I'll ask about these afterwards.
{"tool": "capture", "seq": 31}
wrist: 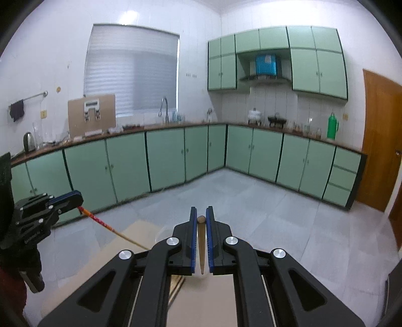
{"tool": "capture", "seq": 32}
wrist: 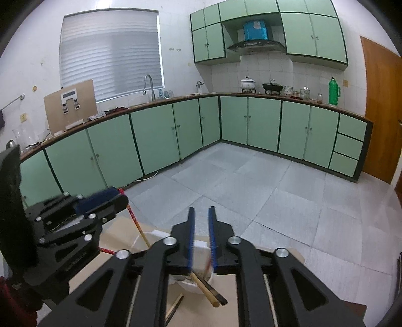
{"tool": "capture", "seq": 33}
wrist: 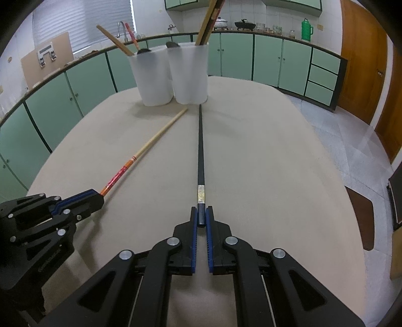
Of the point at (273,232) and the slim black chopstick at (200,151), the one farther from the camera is the slim black chopstick at (200,151).
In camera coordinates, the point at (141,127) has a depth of 0.8 feet.
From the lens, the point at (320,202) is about 0.4 feet away.
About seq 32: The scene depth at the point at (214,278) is 0.9 feet.
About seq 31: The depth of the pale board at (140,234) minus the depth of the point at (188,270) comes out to 1.5 feet.
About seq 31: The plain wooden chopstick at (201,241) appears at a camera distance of 0.4 feet.
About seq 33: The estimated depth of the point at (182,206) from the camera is 0.5 feet.
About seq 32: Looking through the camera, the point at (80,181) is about 3.5 feet away.
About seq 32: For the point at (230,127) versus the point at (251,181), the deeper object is the point at (230,127).
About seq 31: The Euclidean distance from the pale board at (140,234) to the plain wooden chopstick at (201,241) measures 1.7 feet.
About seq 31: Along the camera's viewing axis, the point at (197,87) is 7.9 feet out.
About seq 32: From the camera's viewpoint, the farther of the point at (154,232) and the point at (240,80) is the point at (240,80).
